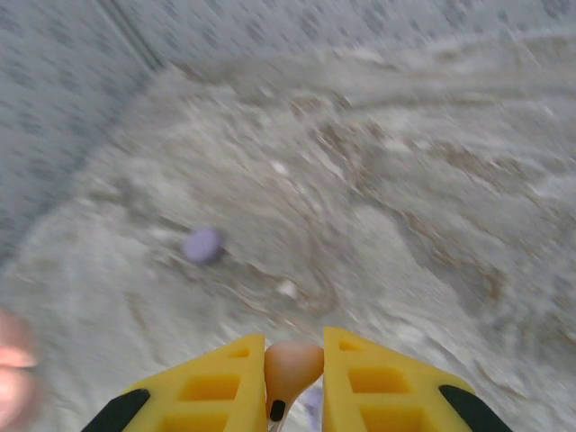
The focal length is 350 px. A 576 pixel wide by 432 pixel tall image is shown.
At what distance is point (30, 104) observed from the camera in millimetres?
647

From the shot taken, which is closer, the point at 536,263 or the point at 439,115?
the point at 536,263

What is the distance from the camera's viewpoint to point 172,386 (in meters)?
0.065

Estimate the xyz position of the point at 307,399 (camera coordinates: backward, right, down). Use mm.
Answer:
(-320, 16, 168)

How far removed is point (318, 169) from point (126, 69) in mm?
596

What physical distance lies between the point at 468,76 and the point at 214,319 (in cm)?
43.9

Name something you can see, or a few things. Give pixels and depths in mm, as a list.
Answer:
- small pink short-stemmed earbud (294,363): 83 mm

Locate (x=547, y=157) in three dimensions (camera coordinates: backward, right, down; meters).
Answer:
(-0.357, 0.265, -0.059)

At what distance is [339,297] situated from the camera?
36.0 cm

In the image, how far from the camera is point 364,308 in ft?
1.132

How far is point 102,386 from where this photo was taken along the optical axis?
1.328 ft

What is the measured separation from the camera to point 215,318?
39.9 centimetres

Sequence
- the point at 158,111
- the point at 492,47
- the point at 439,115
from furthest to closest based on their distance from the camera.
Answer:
1. the point at 158,111
2. the point at 492,47
3. the point at 439,115

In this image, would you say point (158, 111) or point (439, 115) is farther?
point (158, 111)

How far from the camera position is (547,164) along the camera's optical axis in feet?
1.161

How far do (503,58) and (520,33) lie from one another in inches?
1.71

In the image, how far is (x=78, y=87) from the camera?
2.344ft

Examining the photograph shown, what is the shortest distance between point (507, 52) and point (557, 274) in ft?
1.004
